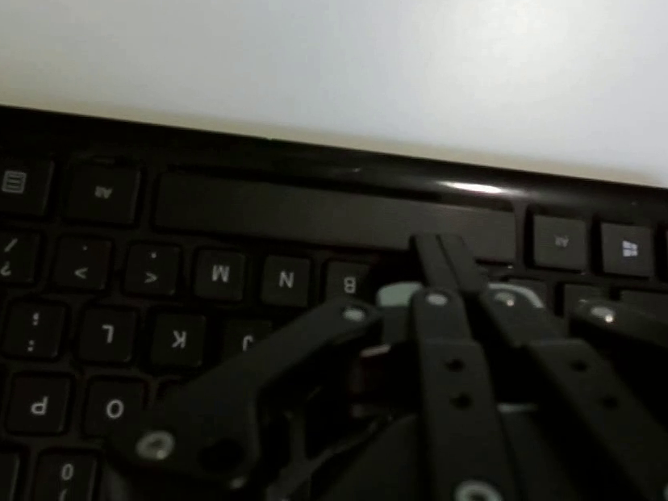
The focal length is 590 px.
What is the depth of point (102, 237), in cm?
16.7
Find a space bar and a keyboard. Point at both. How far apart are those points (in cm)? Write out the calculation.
Space bar: at (207, 205), depth: about 17.2 cm
Keyboard: at (56, 256), depth: about 16.3 cm
Gap across the image: about 4.2 cm
Depth gap = 17.2 - 16.3 = 0.9 cm
Straight-line distance = sqrt(gap across the image^2 + depth gap^2) = sqrt(4.2^2 + 0.9^2) = 4.3 cm
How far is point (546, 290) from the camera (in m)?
0.185
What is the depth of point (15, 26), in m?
0.188
